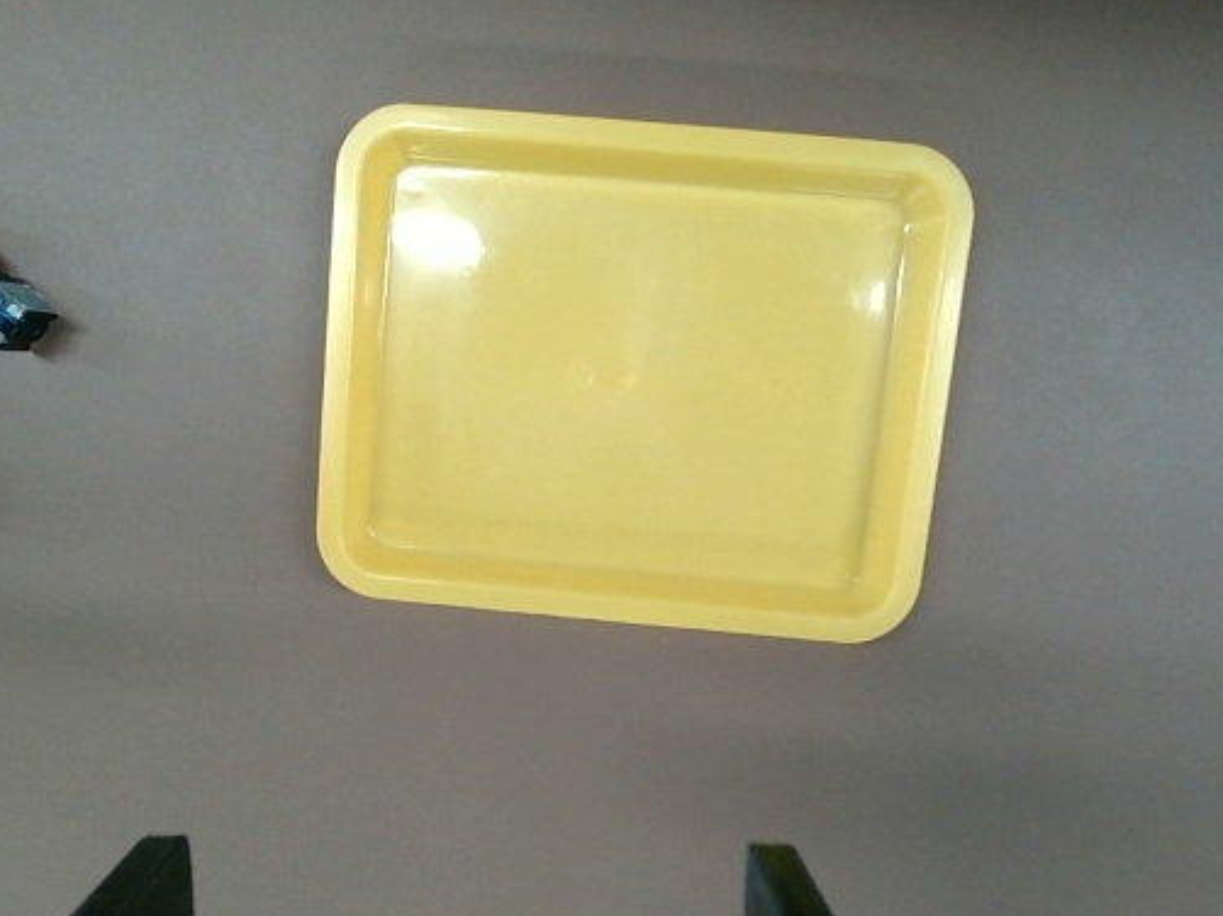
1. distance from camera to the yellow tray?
Roughly 53.2 cm
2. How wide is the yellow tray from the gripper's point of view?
Roughly 33.6 cm
